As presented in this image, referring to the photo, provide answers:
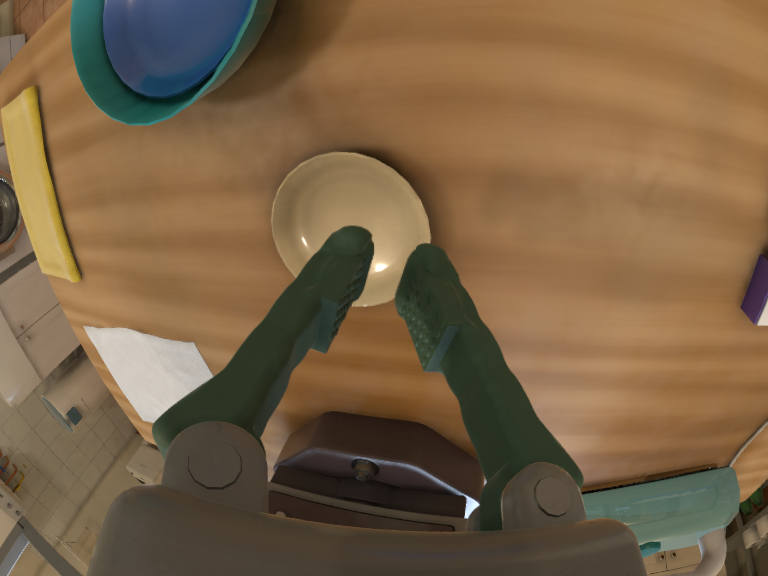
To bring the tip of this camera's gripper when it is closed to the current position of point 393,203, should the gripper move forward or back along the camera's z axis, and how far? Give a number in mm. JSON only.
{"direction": "forward", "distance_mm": 74}

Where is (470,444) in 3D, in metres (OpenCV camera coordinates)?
(0.082, 0.148, 0.314)

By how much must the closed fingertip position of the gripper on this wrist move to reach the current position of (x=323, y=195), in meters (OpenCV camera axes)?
(-0.038, -0.050, 0.081)

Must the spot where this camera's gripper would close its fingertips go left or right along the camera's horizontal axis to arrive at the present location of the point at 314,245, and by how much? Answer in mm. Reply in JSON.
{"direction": "left", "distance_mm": 47}

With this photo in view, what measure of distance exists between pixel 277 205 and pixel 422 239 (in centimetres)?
9.0

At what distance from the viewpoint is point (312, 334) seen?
0.098 meters

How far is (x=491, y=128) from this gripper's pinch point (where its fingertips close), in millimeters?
106

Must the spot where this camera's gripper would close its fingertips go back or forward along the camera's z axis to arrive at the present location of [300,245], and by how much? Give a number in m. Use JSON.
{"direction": "forward", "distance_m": 0.099}

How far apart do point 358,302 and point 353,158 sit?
9.3 centimetres

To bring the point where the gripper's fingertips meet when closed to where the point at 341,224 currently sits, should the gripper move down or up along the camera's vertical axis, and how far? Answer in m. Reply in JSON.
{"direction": "up", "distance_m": 0.033}

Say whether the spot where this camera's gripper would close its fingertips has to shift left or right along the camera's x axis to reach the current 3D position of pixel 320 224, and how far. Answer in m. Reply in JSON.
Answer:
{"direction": "left", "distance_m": 0.041}

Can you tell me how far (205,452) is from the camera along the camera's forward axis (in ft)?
0.166

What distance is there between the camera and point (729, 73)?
0.370 ft

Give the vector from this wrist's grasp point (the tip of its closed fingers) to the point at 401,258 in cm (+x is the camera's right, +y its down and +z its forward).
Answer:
(1.1, -1.1, 8.9)

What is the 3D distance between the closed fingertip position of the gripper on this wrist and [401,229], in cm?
8.6

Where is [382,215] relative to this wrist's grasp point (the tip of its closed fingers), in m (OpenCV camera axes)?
(-0.001, -0.036, 0.079)

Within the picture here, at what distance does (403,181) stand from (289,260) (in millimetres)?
94

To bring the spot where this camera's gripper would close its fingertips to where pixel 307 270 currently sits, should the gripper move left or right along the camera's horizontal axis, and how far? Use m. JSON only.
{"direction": "left", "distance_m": 0.023}

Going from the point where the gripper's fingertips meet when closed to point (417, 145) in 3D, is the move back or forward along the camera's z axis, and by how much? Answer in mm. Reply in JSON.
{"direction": "forward", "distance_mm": 55}

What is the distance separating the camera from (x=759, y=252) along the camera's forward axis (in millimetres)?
156
